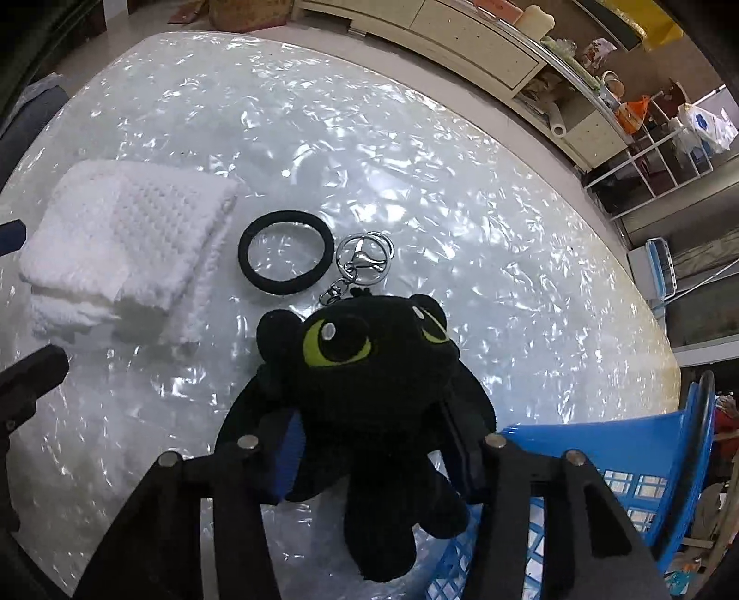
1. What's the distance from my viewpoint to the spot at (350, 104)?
170 millimetres
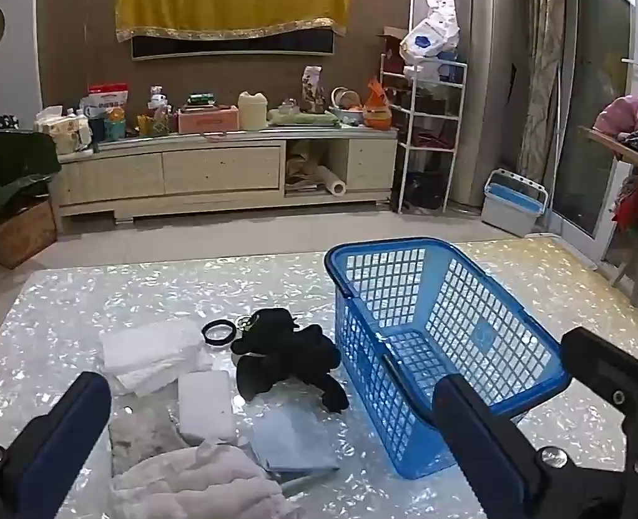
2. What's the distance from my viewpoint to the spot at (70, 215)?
1617 millimetres
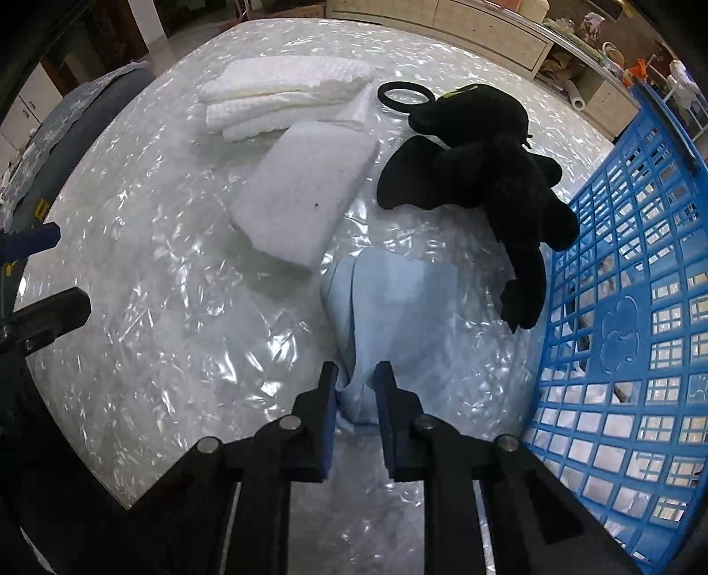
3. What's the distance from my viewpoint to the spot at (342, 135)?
134 millimetres
